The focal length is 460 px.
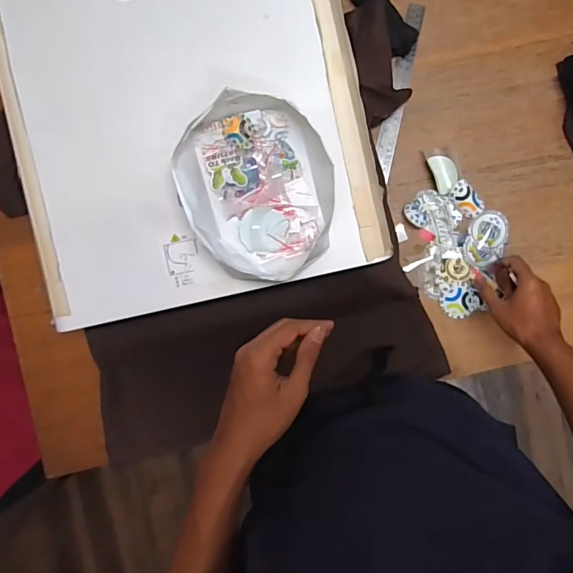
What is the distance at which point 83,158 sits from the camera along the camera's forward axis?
565mm

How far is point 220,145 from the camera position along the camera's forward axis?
526 millimetres

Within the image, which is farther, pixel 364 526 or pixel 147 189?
pixel 147 189

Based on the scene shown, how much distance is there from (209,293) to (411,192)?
0.341m

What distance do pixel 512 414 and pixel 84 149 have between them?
1.391 meters

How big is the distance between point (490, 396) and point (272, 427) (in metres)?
1.234

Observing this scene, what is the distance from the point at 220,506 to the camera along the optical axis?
419 millimetres

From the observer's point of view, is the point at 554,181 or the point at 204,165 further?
the point at 554,181

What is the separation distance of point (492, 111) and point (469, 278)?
258 mm

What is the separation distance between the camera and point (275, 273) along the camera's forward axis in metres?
0.494

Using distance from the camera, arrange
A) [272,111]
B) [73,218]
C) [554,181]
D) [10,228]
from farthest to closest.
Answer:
[10,228] > [554,181] > [73,218] > [272,111]

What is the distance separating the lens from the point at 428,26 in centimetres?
65.2

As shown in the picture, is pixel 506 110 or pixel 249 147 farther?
pixel 506 110

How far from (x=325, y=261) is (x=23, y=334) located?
0.496 metres

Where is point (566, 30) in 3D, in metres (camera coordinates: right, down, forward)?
(0.428, -0.392, 0.625)

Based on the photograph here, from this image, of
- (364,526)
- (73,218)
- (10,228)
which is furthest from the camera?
(10,228)

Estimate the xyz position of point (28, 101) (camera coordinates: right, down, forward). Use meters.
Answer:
(-0.286, -0.211, 0.548)

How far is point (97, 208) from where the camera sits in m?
0.577

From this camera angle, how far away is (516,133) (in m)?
0.644

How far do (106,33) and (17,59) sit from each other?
0.347 ft

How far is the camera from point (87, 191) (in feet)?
1.879

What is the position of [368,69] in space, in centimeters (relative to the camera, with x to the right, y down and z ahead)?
(11.9, -31.1, 62.3)

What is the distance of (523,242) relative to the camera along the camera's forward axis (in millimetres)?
658
